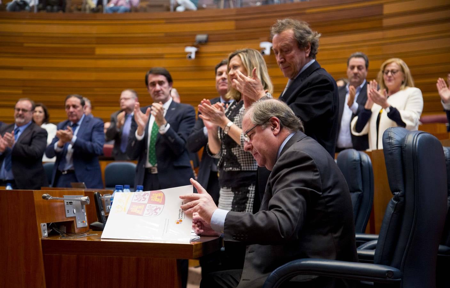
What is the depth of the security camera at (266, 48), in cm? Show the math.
Edges: (266, 41), (266, 55)
Actual size: about 20.4 cm
Size in pixels = 55 - 41 = 14 px
Focal length: about 430 px
Distance from the camera = focal length * actual size / size in pixels = 430 * 20.4 / 14 = 626.6 cm
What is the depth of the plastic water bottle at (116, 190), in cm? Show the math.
Edges: (120, 185), (111, 207)
Actual size: about 10.7 cm
Size in pixels = sqrt((120 - 111)^2 + (207 - 185)^2) = 24 px
Distance from the camera = focal length * actual size / size in pixels = 430 * 10.7 / 24 = 191.7 cm
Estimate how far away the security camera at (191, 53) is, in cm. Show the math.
Edges: (184, 50), (198, 50)
Actual size: about 21.5 cm
Size in pixels = 198 - 184 = 14 px
Distance from the camera = focal length * actual size / size in pixels = 430 * 21.5 / 14 = 660.4 cm
